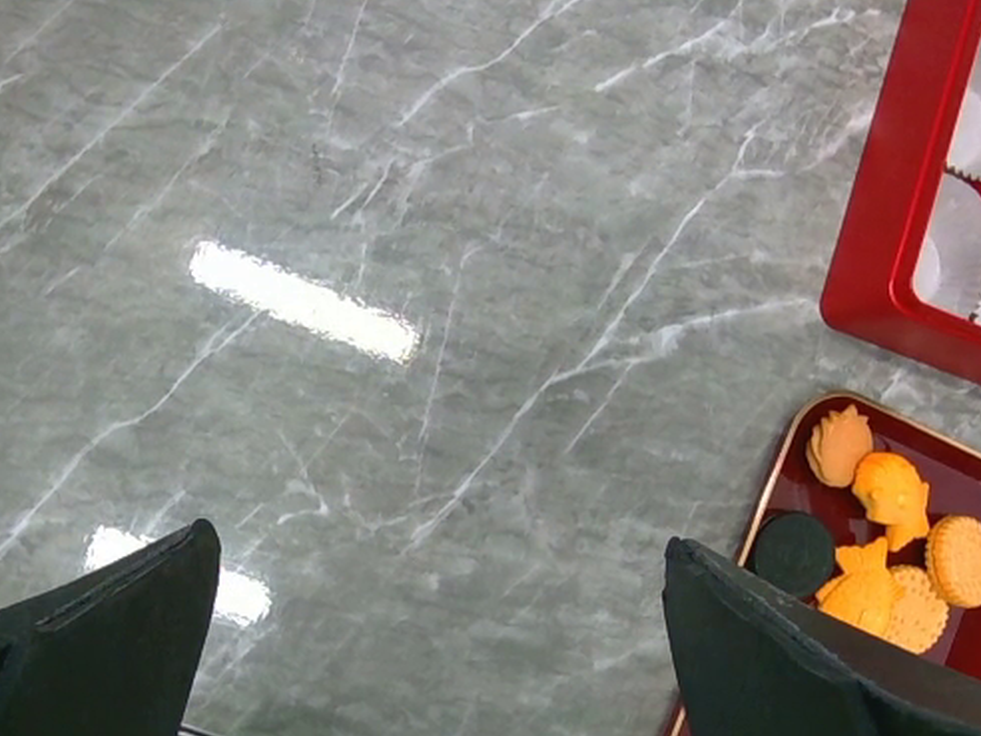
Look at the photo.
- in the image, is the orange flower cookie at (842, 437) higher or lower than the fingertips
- Higher.
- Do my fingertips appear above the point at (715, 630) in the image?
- Yes.
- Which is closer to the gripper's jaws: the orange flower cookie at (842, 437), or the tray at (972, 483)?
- The orange flower cookie.
